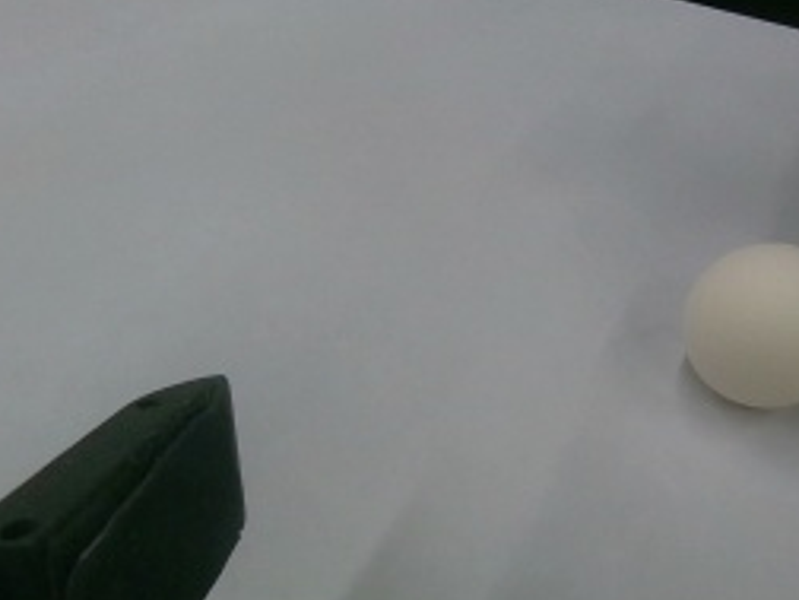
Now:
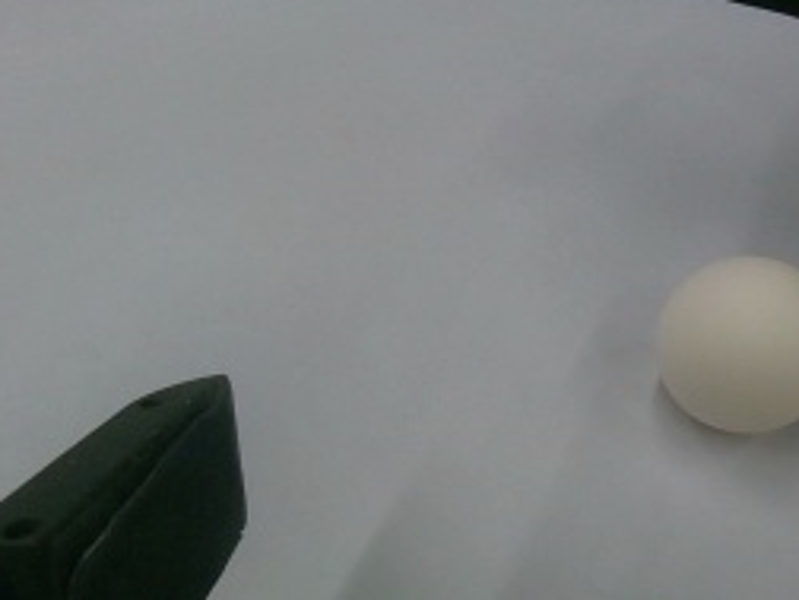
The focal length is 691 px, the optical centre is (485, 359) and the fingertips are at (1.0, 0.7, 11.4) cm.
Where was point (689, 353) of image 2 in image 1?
[714, 333]
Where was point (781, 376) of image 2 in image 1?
out of view
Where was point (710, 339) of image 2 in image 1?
[735, 316]
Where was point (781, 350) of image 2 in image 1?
out of view
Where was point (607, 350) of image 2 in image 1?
[630, 335]
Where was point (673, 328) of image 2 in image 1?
[699, 309]
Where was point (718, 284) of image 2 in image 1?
[741, 269]
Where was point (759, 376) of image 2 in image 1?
[780, 350]
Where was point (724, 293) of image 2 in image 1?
[747, 278]
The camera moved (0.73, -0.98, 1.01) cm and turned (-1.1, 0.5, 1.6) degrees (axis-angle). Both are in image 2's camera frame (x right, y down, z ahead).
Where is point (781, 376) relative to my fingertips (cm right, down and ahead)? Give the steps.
In image 1: out of view, so can't triangulate
Depth by eye ≈ 14.2 cm
Right of the camera = (x − centre x) × depth ÷ focal length = (781 − 485) × 14.2 ÷ 691 = 6.1 cm
Down from the camera = (y − centre y) × depth ÷ focal length = (376 − 359) × 14.2 ÷ 691 = 0.3 cm
Offset = (right, down, depth) − fingertips = (6.1, 0.3, 14.2) − (1.0, 0.7, 11.4) = (5.1, -0.4, 2.8) cm
Between the fingers? no
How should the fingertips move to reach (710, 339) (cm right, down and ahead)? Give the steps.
In image 1: (735, 316)
Lens distortion: small
With the camera's turn undone = (735, 316) rotated by (1.1, -0.5, -1.6) degrees = (727, 296)
Shift in y = 296 − 339 = -43 px
Pixels from centre = 296 − 359 = -63 px
Depth = (focal length × move down − pixels from centre × move ahead) ÷ shift = (691 × (-0.98) − (-63) × 1.01) ÷ (-43) = (-677.18 − (-63.63)) ÷ (-43) = -613.55 ÷ (-43) = 14.3 cm
Right of the camera = (x − centre x) × depth ÷ focal length = (710 − 485) × 14.3 ÷ 691 = 4.7 cm
Down from the camera = (y − centre y) × depth ÷ focal length = (339 − 359) × 14.3 ÷ 691 = -0.4 cm
Offset = (right, down, depth) − fingertips = (4.7, -0.4, 14.3) − (1.0, 0.7, 11.4) = (3.7, -1.1, 2.9) cm
Between the fingers? no
